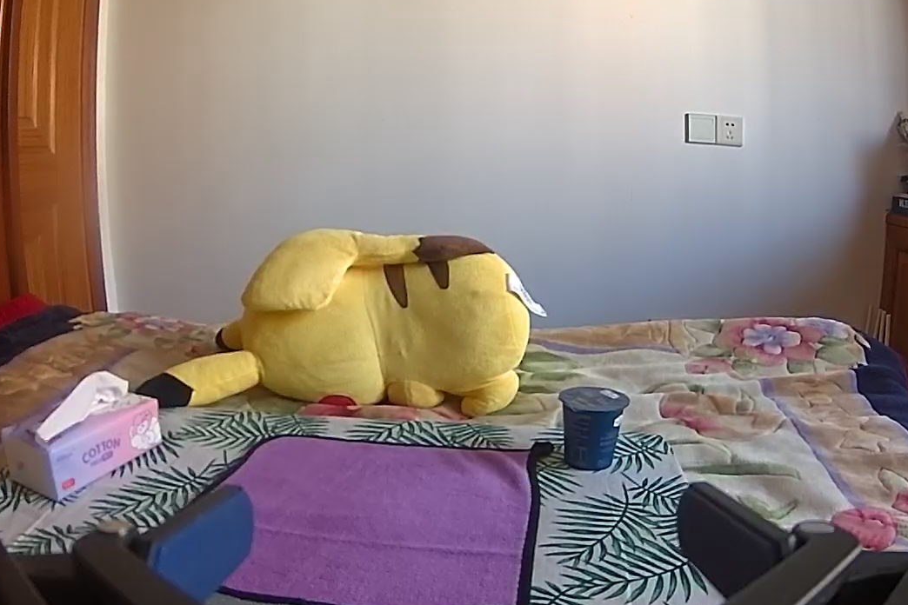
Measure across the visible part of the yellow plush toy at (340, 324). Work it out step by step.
Actual size ~ 21.6 cm
Edge pixels: (338, 394), (344, 230)
Size in pixels = sqrt((344 - 338)**2 + (394 - 230)**2) = 164 px
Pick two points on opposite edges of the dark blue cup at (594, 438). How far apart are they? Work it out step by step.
Actual size ~ 8.1 cm
Edge pixels: (594, 387), (594, 469)
Size in pixels = 469 - 387 = 82 px
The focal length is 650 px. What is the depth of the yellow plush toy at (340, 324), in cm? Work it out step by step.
Depth = focal length * actual size / size in pixels = 650 * 21.6 / 164 = 85.6 cm
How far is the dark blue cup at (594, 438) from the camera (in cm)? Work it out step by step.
Depth = focal length * actual size / size in pixels = 650 * 8.1 / 82 = 64.2 cm
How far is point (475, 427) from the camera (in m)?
0.709
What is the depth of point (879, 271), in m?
1.690
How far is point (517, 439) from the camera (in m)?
0.678
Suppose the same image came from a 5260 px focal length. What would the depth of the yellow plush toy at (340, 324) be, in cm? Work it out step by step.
Depth = focal length * actual size / size in pixels = 5260 * 21.6 / 164 = 692.8 cm
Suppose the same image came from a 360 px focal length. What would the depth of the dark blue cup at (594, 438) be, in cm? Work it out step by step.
Depth = focal length * actual size / size in pixels = 360 * 8.1 / 82 = 35.6 cm
